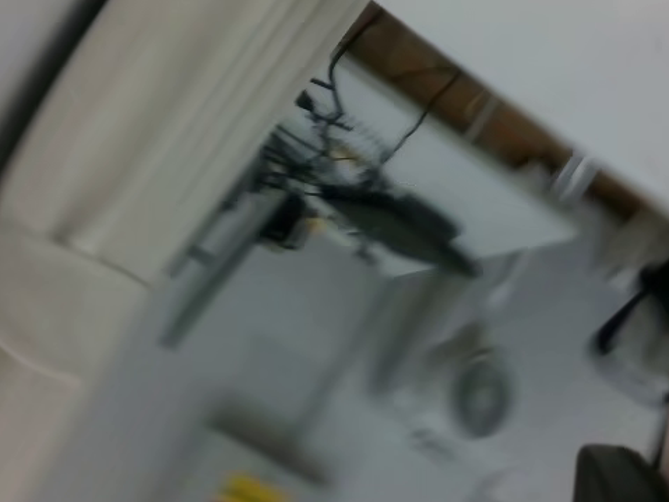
Input: What's the distance from my viewpoint to the point at [418, 432]?
(A) 2.4 m (B) 1.2 m (C) 3.3 m (D) 1.7 m
Output: C
Input: Farther one, the point at [138, 301] or the point at [214, 315]?
(A) the point at [138, 301] (B) the point at [214, 315]
Output: B
Input: Let me know the depth of the point at [577, 81].
(A) 0.2 m (B) 0.7 m (C) 0.3 m (D) 0.4 m
Output: B
Input: what depth is the point at [661, 228] at
(A) 2.5 m (B) 1.2 m
Output: A
Input: Is it the case that the point at [327, 329] is closer to the camera than the point at [106, 245]?
(A) Yes (B) No
Output: B
Input: If I drew a straight line from the point at [106, 245] to the point at [327, 329], how long would it be?
(A) 4.7 m (B) 2.6 m
Output: B
